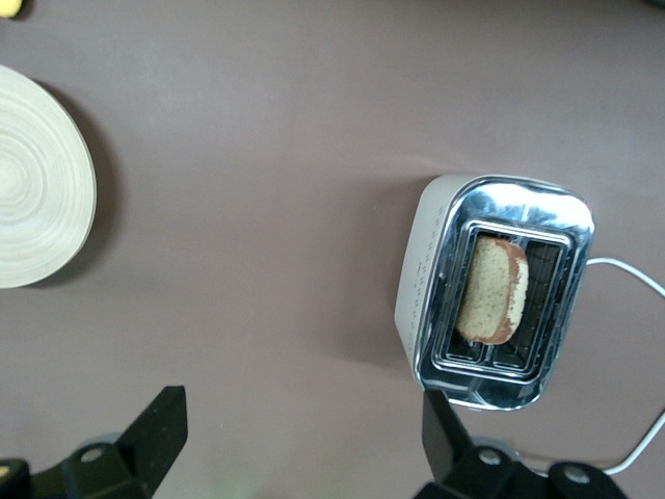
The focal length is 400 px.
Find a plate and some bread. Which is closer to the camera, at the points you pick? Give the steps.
Plate: at (47, 174), depth ≈ 55.1 cm
Bread: at (497, 280), depth ≈ 38.2 cm
Compare the depths: 38.2 < 55.1
Closer: bread
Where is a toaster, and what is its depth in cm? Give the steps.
Pixel: (532, 213)
Opposite edges: (456, 403), (517, 177)
Span in pixels = √((517 - 456)² + (403 - 177)²) = 234 px
True span ≈ 24.6 cm
Depth = focal length × true span / span in pixels = 400 × 24.6 / 234 = 42.1 cm
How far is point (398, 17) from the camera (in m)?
0.526
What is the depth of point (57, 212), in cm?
55.9
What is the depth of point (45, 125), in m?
0.533
